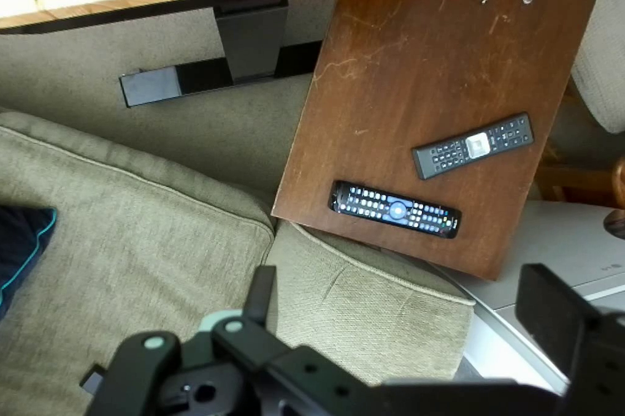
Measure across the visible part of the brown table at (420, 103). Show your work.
True size ≈ 39.6 cm
Endpoints: (314, 71), (545, 142)
Apparent size = √((545 − 314)² + (142 − 71)²) = 242 px
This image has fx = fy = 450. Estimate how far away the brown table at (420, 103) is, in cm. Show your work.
Depth = focal length × true size / apparent size = 450 × 39.6 / 242 = 73.6 cm
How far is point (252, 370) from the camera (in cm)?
9.8
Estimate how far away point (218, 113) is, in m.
1.199
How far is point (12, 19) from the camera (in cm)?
39.8
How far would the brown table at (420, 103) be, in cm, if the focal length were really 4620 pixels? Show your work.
Depth = focal length × true size / apparent size = 4620 × 39.6 / 242 = 756.0 cm
